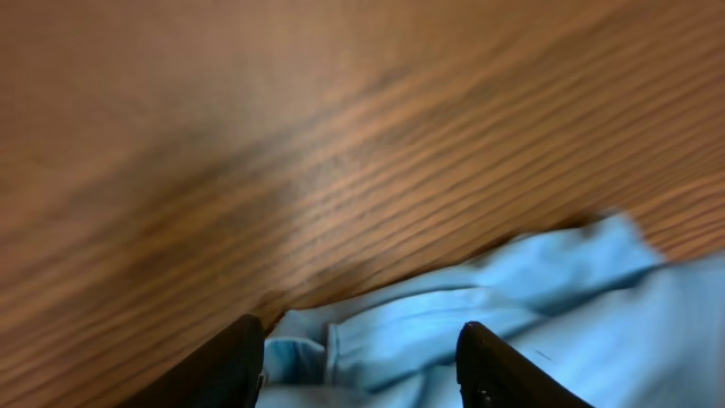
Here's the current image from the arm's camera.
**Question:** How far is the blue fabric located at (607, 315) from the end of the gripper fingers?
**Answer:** My estimate: 19.2 cm.

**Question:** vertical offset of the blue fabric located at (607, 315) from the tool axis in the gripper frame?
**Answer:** It's 8.2 cm down in the gripper's frame.

